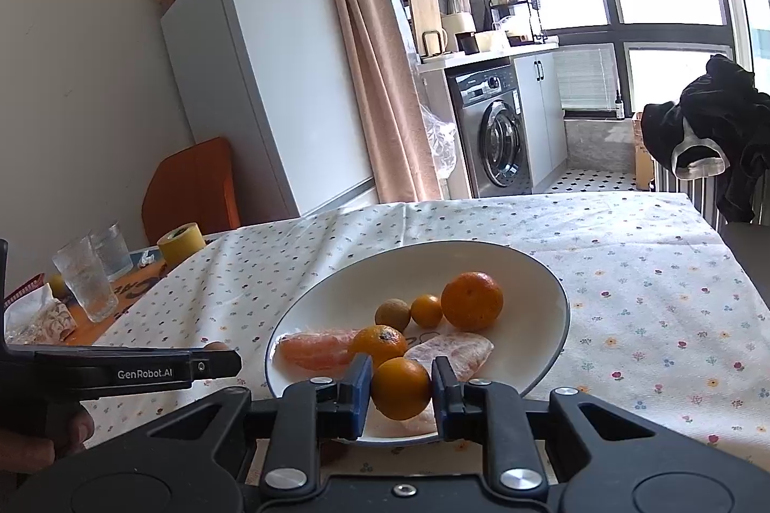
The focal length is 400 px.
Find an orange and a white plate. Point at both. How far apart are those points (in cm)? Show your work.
Orange: pixel (471, 299), depth ≈ 26.7 cm
White plate: pixel (531, 328), depth ≈ 24.9 cm
Gap across the image ≈ 4.1 cm
Depth gap = 26.7 - 24.9 = 1.8 cm
Straight-line distance = √(gap across the image² + depth gap²) = √(4.1² + 1.8²) = 4.5 cm
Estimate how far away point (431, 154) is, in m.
1.364
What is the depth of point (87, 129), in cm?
97.7
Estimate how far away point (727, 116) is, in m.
0.711
